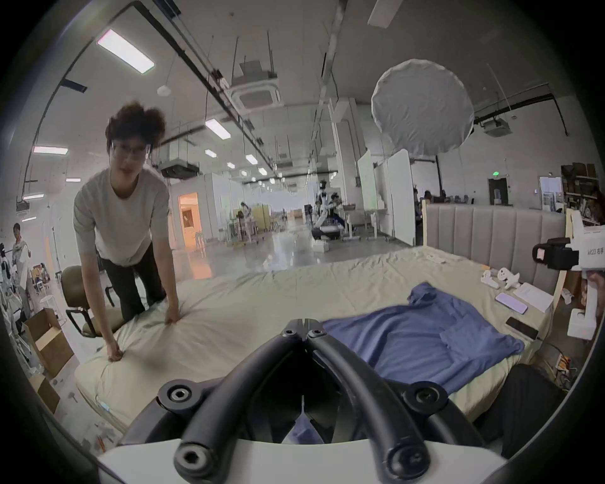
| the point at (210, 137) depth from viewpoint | 5.99 m |
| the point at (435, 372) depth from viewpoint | 0.28 m |
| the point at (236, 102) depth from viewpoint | 2.69 m |
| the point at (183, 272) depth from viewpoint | 3.26 m |
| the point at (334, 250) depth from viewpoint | 3.56 m |
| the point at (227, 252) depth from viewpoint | 4.82 m |
